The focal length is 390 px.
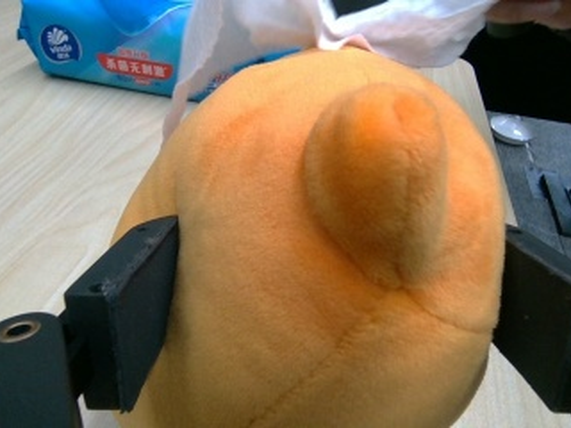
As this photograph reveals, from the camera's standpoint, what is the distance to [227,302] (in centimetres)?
7.1

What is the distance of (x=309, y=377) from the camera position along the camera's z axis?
6.5 cm

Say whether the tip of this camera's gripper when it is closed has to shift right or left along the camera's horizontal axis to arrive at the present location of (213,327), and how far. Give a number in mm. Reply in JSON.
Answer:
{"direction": "left", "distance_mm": 24}

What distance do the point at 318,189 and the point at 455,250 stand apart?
2.6cm

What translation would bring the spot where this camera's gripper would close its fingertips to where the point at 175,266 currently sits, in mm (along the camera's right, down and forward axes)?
(-34, 5, -30)

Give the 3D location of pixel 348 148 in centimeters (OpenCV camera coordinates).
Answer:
(1.0, -1.0, 6.1)

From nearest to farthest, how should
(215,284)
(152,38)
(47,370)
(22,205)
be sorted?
(47,370) < (215,284) < (22,205) < (152,38)

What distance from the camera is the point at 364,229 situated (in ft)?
0.206

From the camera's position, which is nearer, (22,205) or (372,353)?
(372,353)

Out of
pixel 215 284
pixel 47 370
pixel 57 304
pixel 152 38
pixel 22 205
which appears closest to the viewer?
pixel 47 370

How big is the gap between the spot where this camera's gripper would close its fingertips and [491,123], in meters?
1.575

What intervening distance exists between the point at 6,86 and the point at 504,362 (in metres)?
0.385

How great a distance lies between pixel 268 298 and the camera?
0.068m

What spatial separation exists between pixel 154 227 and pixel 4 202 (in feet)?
0.624

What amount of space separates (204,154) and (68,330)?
40mm

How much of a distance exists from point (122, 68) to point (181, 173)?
257 mm

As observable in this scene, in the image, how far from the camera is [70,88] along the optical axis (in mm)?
310

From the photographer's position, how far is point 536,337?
2.80 inches

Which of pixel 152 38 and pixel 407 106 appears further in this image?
pixel 152 38

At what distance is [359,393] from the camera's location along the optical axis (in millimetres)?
64

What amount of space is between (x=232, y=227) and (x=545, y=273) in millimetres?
57

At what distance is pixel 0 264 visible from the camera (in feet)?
0.611

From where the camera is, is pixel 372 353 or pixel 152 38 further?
pixel 152 38

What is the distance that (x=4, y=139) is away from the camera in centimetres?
25.7

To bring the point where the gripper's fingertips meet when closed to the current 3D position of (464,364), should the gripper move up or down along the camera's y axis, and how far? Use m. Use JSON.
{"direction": "down", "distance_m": 0.020}

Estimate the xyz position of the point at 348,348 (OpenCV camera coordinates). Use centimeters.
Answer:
(1.1, 2.3, 6.5)

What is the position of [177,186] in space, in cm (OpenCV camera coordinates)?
(-2.3, -0.6, 8.3)
